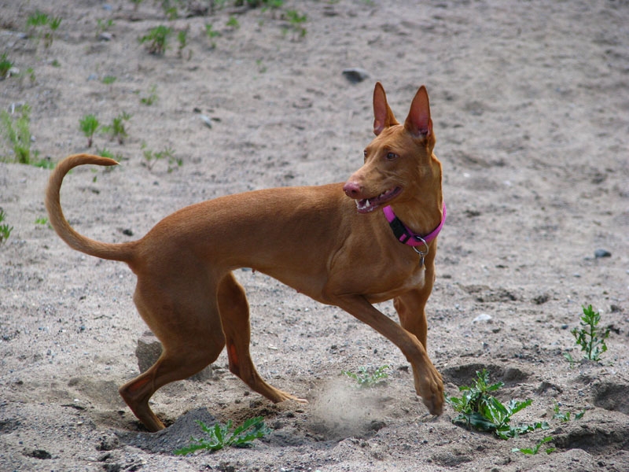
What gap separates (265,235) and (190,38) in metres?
11.9

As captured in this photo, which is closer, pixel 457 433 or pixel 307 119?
pixel 457 433

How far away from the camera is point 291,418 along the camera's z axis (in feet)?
27.8

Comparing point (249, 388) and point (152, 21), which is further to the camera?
point (152, 21)

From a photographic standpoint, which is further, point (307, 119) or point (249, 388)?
point (307, 119)

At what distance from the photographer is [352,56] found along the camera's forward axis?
1975cm

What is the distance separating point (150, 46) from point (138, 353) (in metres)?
10.2

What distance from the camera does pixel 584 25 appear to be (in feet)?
72.6

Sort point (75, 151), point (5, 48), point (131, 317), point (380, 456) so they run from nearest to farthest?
point (380, 456)
point (131, 317)
point (75, 151)
point (5, 48)

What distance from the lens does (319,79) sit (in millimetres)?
18828

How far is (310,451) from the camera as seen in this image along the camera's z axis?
24.0 ft

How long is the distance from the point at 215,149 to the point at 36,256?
14.8 ft

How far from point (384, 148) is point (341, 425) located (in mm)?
1611

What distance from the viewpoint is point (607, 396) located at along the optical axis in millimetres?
8359

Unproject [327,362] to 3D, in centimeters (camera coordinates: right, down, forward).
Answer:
(9, 86, 997)

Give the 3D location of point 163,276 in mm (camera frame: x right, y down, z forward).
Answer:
(-832, 224, 8086)

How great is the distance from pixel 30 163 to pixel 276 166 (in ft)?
8.45

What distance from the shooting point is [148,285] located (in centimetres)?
812

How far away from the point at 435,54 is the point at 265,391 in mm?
11507

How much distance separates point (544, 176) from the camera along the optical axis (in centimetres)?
1603

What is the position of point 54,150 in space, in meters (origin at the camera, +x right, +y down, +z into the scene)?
(-2.64, -0.87, 14.84)

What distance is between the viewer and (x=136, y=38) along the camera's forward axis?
1931 centimetres

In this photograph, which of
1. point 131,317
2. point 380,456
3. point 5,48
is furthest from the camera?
point 5,48
